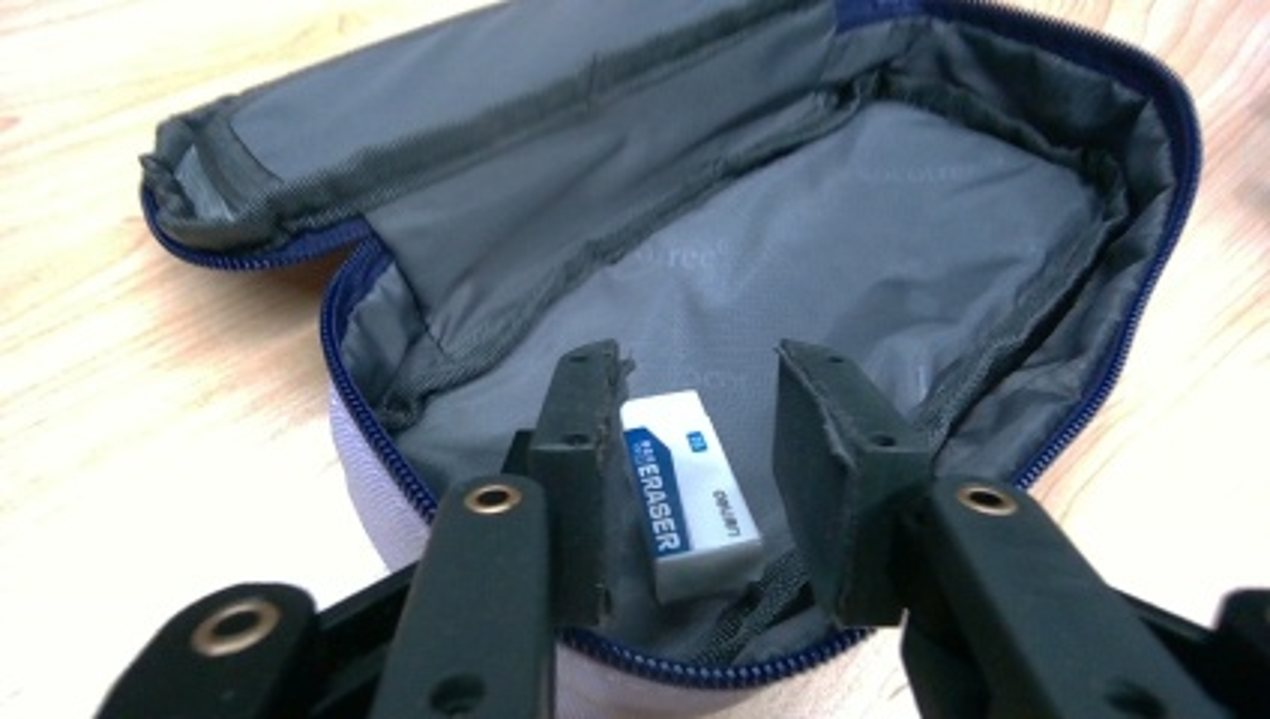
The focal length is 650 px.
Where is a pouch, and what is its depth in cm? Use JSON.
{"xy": [699, 181], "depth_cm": 18.6}
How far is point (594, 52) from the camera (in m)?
0.155
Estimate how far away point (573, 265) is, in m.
0.168
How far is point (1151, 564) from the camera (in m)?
0.149
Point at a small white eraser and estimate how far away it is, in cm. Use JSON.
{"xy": [702, 534], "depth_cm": 9.7}
